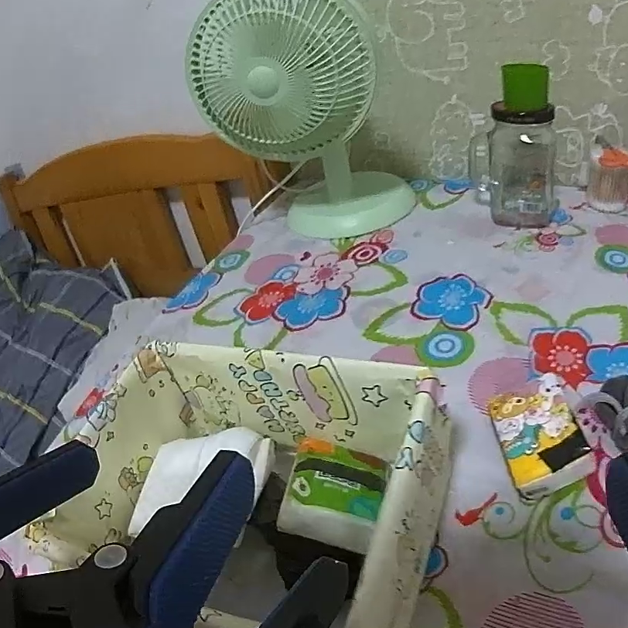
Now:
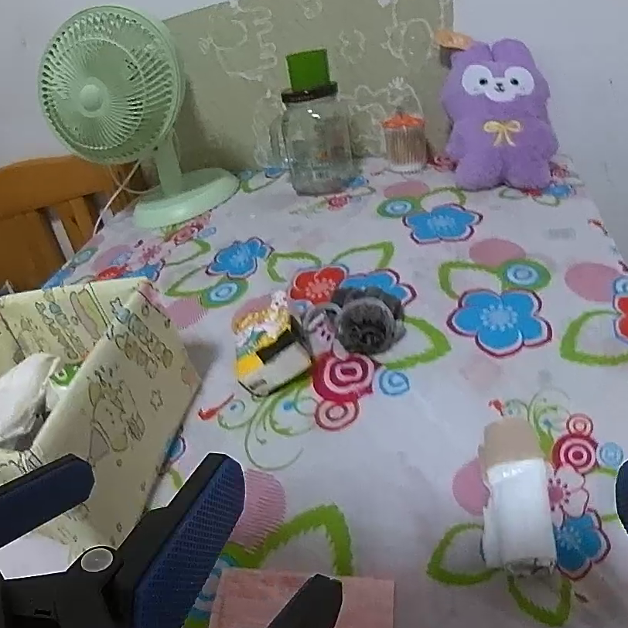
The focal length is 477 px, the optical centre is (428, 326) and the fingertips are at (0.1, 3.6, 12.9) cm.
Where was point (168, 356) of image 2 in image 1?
[442, 461]
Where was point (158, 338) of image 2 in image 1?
[439, 444]
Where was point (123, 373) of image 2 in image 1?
[417, 506]
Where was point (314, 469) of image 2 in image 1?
[608, 592]
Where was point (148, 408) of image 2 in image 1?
[426, 532]
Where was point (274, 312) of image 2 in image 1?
[547, 401]
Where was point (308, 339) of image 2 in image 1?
[584, 437]
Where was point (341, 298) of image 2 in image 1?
[618, 390]
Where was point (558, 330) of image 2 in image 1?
out of view
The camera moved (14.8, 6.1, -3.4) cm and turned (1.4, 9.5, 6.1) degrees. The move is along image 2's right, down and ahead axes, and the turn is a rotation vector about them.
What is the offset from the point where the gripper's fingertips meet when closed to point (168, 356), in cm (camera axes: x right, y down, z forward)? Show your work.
Same point in image 1: (442, 461)
Lens distortion: too large to triangulate
Depth: about 28.6 cm
Right of the camera: about -17.5 cm
Down from the camera: about 2.0 cm
From the fingertips = (right, down, depth) - fingertips = (-17.5, 2.0, 28.6) - (0.1, 3.6, 12.9) = (-17.6, -1.6, 15.7) cm
Between the fingers? no
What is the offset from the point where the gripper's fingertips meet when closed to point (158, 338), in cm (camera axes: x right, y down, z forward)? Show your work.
Same point in image 1: (439, 444)
Lens distortion: too large to triangulate
Depth: about 27.7 cm
Right of the camera: about -17.7 cm
Down from the camera: about 0.8 cm
From the fingertips = (right, down, depth) - fingertips = (-17.7, 0.8, 27.7) - (0.1, 3.6, 12.9) = (-17.8, -2.8, 14.8) cm
Between the fingers? no
